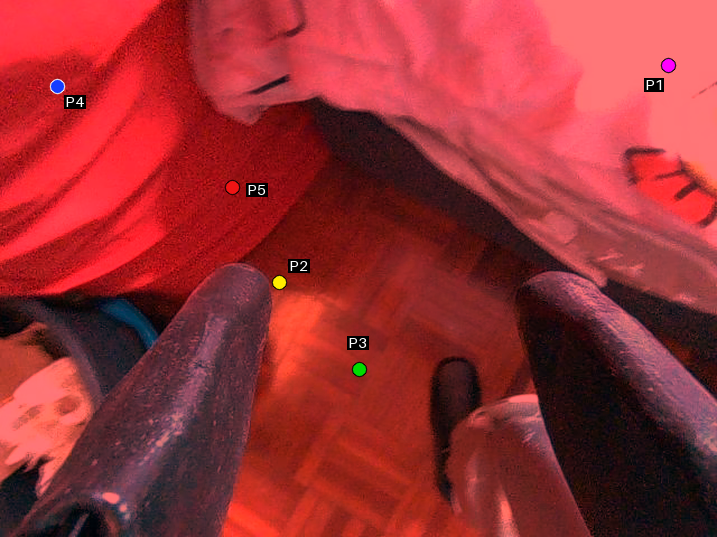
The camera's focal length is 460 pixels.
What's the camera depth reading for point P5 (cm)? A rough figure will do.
50 centimetres
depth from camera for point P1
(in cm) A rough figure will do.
22 centimetres
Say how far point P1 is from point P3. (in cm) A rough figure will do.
52 centimetres
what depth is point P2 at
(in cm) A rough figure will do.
68 centimetres
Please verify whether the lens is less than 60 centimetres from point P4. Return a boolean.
true
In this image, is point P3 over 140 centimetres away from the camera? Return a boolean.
false
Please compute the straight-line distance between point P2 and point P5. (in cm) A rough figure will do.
21 centimetres
